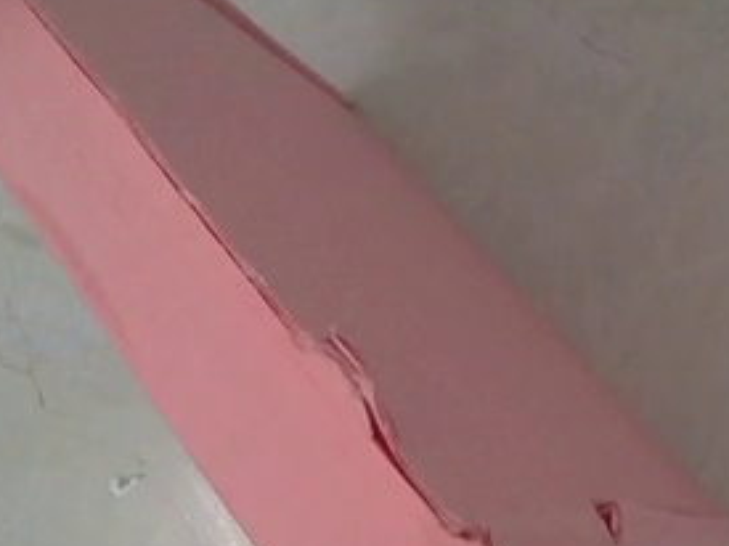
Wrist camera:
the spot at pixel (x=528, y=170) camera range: 255 mm
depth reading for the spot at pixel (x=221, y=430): 152 mm
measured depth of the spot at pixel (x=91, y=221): 173 mm
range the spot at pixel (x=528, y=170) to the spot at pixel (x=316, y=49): 74 mm
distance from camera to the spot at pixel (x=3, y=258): 329 mm
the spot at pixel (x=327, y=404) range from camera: 143 mm
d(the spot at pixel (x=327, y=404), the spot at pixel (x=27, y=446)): 190 mm
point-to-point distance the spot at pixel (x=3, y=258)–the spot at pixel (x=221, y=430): 198 mm
